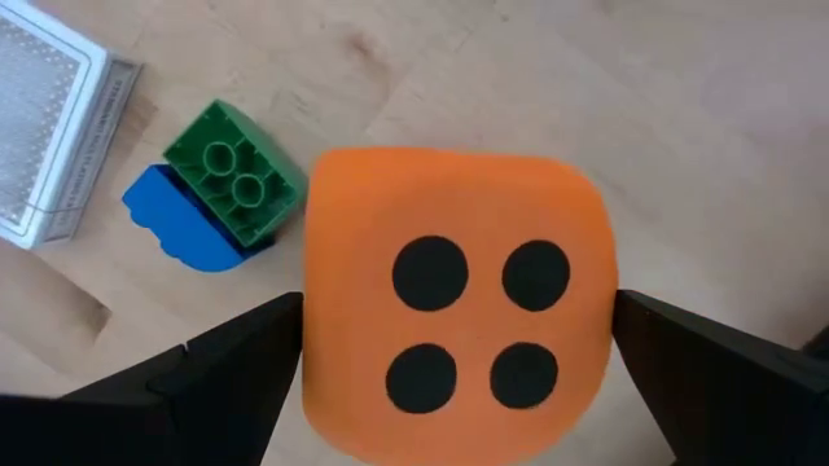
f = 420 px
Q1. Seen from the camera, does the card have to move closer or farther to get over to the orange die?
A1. closer

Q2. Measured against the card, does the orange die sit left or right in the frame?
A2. right

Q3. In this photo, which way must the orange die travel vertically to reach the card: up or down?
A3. up

